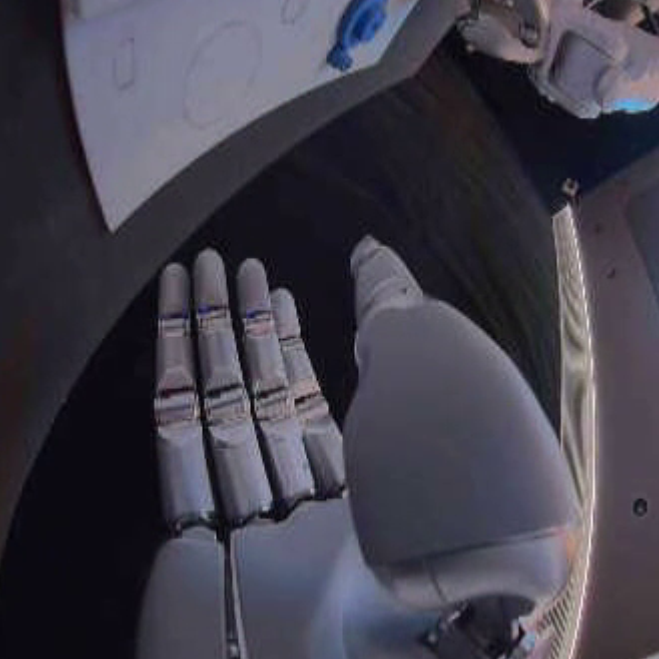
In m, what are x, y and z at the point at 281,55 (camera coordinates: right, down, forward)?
(-0.043, -0.169, 0.168)

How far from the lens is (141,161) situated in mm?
131

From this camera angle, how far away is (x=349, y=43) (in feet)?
0.673

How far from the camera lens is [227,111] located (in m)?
0.170

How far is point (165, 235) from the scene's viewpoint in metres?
0.219

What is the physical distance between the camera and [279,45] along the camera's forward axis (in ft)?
0.515

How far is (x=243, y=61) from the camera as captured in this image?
0.143m

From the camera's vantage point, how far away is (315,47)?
0.633 feet

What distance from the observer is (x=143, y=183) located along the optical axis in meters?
0.145

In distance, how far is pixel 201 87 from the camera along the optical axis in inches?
5.16
